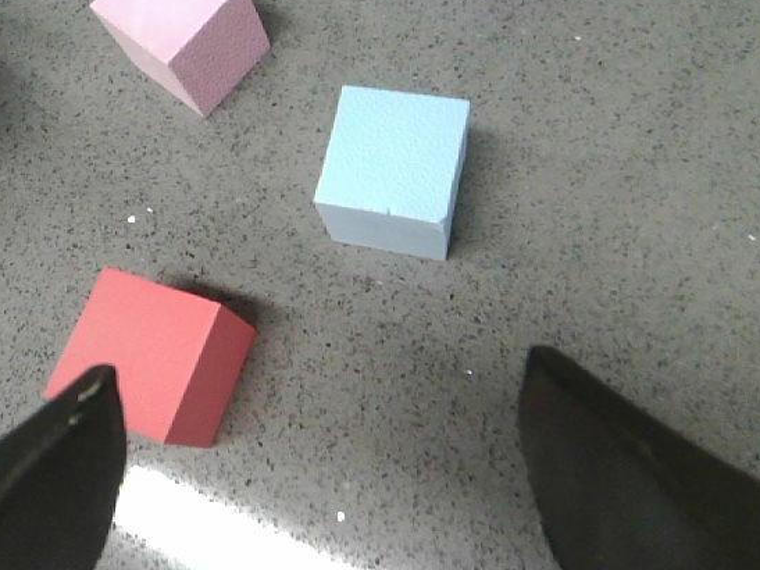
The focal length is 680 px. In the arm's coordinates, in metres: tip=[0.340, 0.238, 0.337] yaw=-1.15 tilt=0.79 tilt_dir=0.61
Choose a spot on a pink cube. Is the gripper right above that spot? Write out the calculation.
Pink cube: pixel (182, 17)
Spot straight below the gripper: (425, 477)
Gap right in the picture ≈ -0.101 m
Gap up in the picture ≈ 0.220 m
Picture right, in the arm's axes = (cos(yaw), sin(yaw)) = (cos(-1.15), sin(-1.15)) = (0.408, -0.913)
Picture up, in the arm's axes = (-sin(yaw), cos(yaw)) = (0.913, 0.408)
Move = gap right × picture right + gap up × picture up = -0.101 × (0.408, -0.913) + 0.220 × (0.913, 0.408) = (0.160, 0.182) m
Goal = tip + move = (0.340, 0.238) + (0.160, 0.182) = (0.500, 0.420) m
Length of the move = √(0.160² + 0.182²) = 0.242 m
Lined up (within 0.02 m)? 0.242 ≥ 0.02, so no
